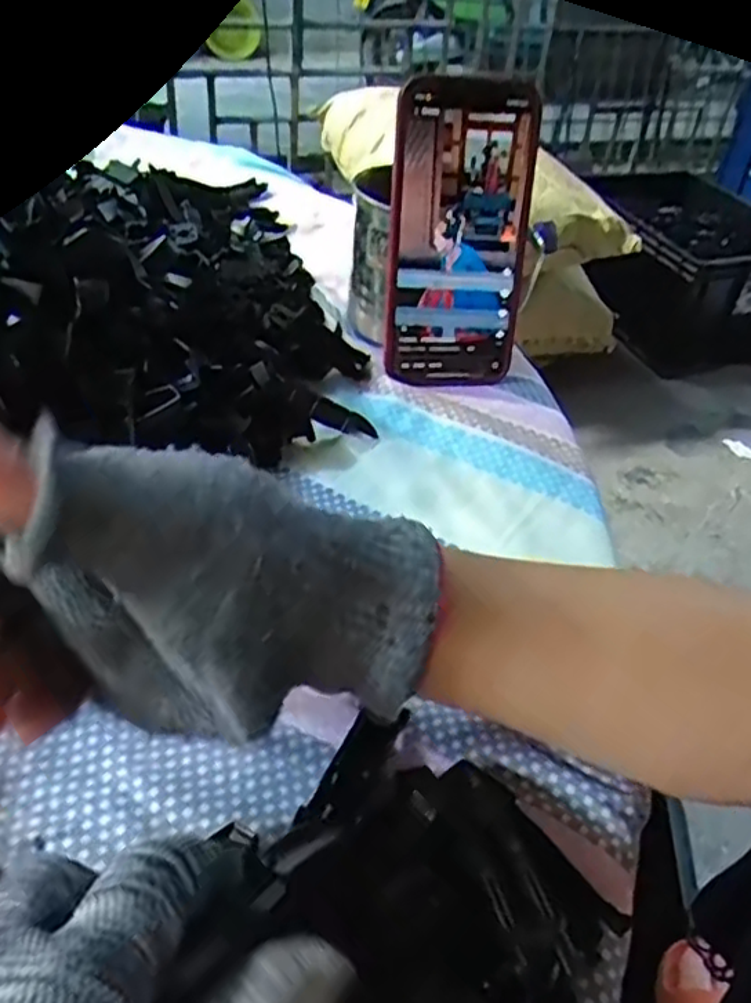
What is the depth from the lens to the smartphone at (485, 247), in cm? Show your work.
Opposite edges: (472, 73), (450, 385)
Physical size parallel to the image plane ≈ 17.1 cm
Size in the image = √((472 - 450)² + (385 - 73)²) = 313 px
Focal length ≈ 790 px
Distance = focal length × physical size / size in the image = 790 × 17.1 / 313 = 43.2 cm
